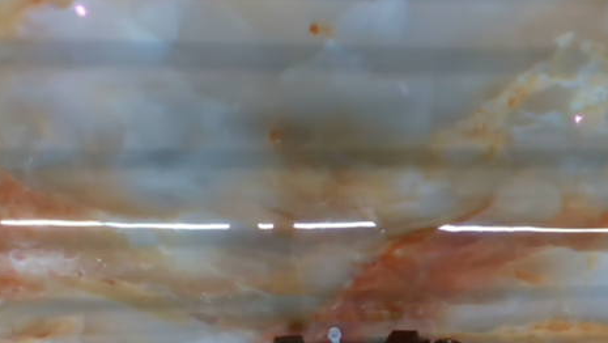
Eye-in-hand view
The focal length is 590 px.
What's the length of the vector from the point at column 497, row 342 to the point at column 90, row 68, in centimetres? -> It comes to 22.6 centimetres.
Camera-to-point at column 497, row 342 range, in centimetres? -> Its depth is about 29.1 centimetres.
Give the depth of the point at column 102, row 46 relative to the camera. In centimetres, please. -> Depth: 17.9 centimetres.
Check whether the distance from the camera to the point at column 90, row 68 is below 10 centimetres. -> no
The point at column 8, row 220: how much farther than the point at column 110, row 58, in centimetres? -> Looks like 4.3 centimetres.
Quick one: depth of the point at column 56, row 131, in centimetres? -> Roughly 19.9 centimetres.
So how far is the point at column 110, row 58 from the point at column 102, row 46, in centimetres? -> Looks like 0.4 centimetres.
